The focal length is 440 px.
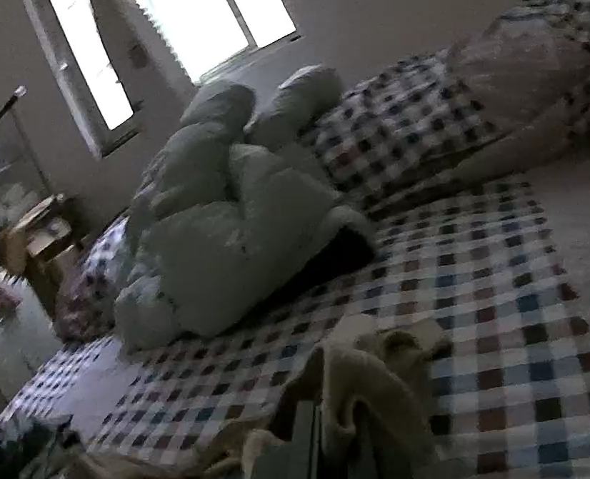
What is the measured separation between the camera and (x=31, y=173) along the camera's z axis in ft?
5.64

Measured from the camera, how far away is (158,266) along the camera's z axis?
0.71 meters

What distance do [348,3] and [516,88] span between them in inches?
26.85

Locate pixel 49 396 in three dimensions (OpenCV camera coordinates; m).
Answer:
(-0.574, 0.337, 0.854)

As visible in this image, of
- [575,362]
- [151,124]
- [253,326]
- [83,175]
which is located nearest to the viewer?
[575,362]

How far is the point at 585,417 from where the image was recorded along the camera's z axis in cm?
27.0

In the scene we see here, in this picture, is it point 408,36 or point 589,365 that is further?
point 408,36

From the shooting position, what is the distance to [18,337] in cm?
134.5

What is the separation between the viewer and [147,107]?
1.40 metres

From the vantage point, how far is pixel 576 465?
237 millimetres

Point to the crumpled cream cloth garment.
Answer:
(373,370)

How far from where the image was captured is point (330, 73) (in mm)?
1040

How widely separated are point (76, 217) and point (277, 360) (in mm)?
1532

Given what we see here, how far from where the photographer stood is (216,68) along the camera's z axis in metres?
1.46

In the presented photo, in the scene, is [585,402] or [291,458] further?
[585,402]

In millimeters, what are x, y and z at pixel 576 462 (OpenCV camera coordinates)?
(202, 155, 239)

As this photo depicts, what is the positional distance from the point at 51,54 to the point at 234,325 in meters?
1.57

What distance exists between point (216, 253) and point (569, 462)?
515 millimetres
